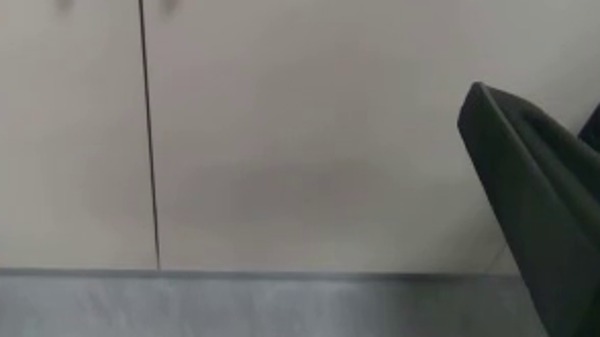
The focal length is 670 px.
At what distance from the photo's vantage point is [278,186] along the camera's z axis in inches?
26.88

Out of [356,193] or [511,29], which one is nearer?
[511,29]

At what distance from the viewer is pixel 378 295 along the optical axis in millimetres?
958

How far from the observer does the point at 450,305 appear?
38.13 inches

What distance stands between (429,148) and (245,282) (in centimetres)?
37.4

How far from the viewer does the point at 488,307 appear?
97.8 cm

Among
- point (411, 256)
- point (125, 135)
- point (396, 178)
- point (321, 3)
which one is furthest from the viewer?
point (411, 256)

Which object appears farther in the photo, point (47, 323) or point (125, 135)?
point (47, 323)

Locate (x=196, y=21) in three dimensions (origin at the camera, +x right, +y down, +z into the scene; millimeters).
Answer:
(-80, -114, 507)

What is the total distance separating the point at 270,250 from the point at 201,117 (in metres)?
0.242

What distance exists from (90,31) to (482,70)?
0.324 meters

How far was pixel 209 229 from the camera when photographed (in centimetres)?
73.1

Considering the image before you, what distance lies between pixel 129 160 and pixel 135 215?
3.66 inches

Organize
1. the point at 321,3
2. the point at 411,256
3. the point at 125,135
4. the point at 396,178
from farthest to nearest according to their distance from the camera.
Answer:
the point at 411,256
the point at 396,178
the point at 125,135
the point at 321,3

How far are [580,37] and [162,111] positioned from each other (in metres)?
0.344

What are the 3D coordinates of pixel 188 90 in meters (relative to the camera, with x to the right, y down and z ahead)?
(-0.095, -0.066, 0.561)

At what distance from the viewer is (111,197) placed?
0.665 m

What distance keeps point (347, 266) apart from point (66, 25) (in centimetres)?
46.7

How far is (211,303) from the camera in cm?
90.4

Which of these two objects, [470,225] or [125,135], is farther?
[470,225]

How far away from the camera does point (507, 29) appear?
558 mm

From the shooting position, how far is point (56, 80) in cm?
53.3

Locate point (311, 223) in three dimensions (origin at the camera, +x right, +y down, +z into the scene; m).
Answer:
(0.009, 0.059, 0.746)
